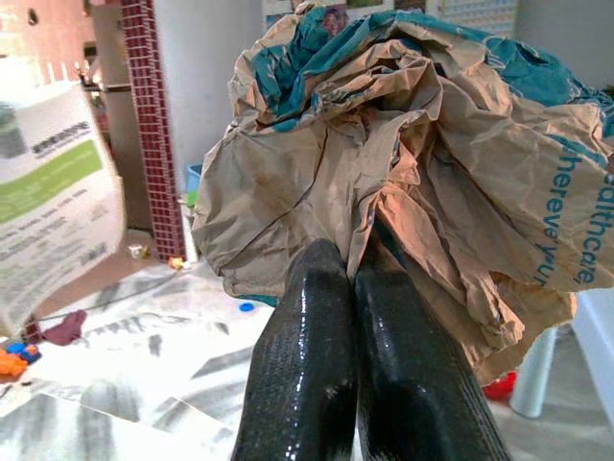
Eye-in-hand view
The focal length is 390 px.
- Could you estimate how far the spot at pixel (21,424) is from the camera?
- Depth: 112.7cm.
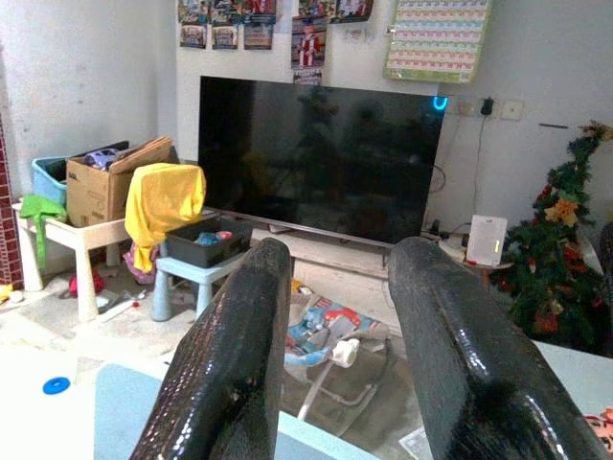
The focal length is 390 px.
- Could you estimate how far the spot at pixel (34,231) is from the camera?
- Depth: 156.0cm.
